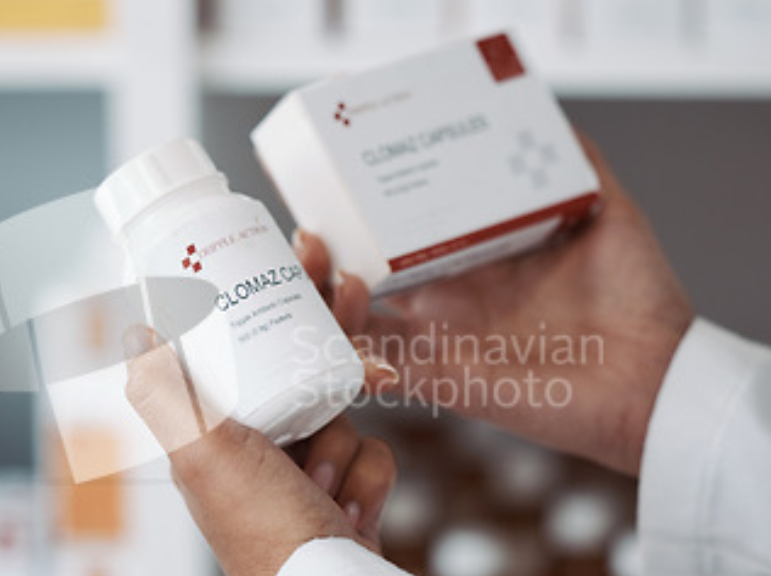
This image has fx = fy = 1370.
**Where along the depth axis is the white pill bottle located at (254, 297), counting from the camera?**
40.3 cm

**How far away does the bottle cap located at (152, 181) sit from the point where this was shot?**
41.4 cm

**Tell me the distance between the camera and the red and white box located at (429, 164).**
49.2 cm

**Which is the more faraway one, pixel (511, 69) or pixel (261, 236)?**
pixel (511, 69)

**What's the distance between pixel (441, 181) and the bottle cap located at (152, 181)?**
12.6 cm

**Estimate depth: pixel (441, 181).**
49.2 cm

**Report the depth value at pixel (434, 195).**
48.9 cm

